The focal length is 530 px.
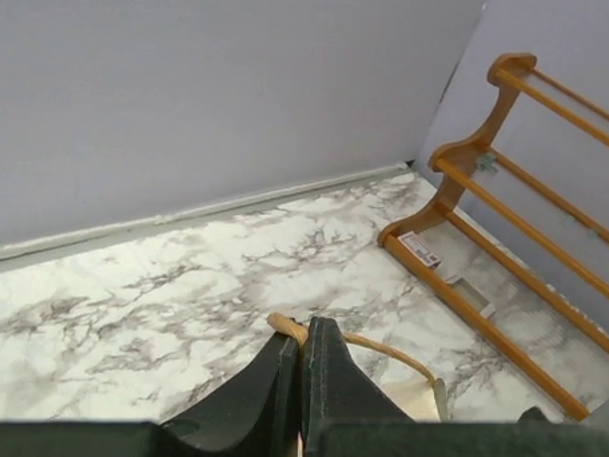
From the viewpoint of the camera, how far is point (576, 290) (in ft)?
2.750

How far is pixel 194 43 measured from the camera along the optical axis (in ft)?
2.017

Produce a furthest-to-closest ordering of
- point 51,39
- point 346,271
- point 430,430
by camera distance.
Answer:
point 346,271, point 51,39, point 430,430

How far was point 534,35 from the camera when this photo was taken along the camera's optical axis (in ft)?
2.786

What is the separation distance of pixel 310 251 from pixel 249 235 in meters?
0.091

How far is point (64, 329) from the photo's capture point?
0.556 metres

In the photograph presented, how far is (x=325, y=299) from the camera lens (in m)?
0.692

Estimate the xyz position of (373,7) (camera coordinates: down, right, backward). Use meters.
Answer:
(-0.308, 0.097, -0.747)

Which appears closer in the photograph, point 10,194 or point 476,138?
point 10,194

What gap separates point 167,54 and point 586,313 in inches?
28.93

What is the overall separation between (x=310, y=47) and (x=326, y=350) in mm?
668

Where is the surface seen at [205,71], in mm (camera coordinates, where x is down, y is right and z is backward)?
(-187, -118, -646)

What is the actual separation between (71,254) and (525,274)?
2.170 feet

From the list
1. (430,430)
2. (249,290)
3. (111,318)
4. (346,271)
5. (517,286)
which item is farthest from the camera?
(517,286)

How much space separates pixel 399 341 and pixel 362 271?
0.418ft

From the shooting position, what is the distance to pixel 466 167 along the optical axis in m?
0.765

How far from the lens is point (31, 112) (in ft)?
1.808

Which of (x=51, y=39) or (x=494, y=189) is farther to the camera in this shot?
(x=494, y=189)

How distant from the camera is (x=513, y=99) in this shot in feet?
2.435

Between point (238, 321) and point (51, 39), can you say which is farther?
point (238, 321)

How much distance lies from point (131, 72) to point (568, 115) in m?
0.511

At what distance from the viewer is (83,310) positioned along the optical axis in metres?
0.581

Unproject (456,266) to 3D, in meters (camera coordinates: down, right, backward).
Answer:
(0.061, 0.242, -0.820)
